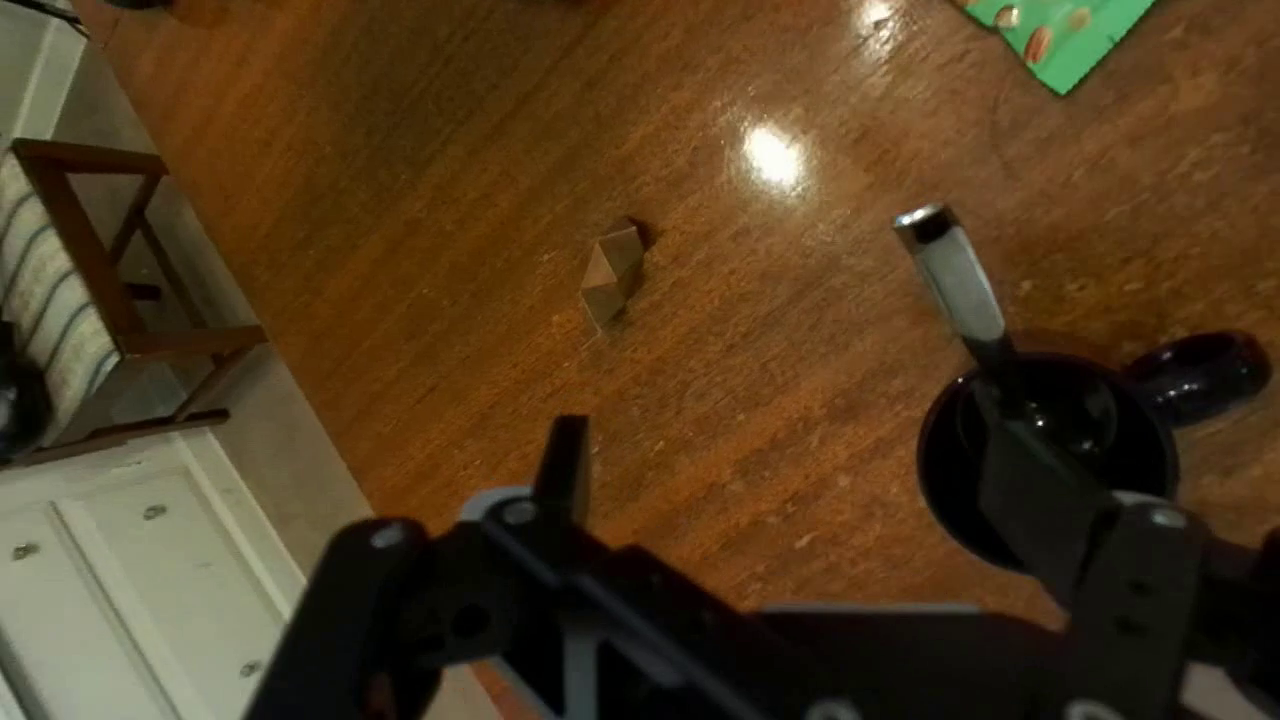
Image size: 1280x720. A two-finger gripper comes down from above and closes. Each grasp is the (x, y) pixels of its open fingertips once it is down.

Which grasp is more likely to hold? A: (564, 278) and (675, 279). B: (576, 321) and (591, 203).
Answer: A

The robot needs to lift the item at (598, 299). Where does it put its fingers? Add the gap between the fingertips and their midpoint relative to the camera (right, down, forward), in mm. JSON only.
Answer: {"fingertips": [[587, 257], [647, 287]], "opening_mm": 43, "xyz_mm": [-17, -53, 430]}

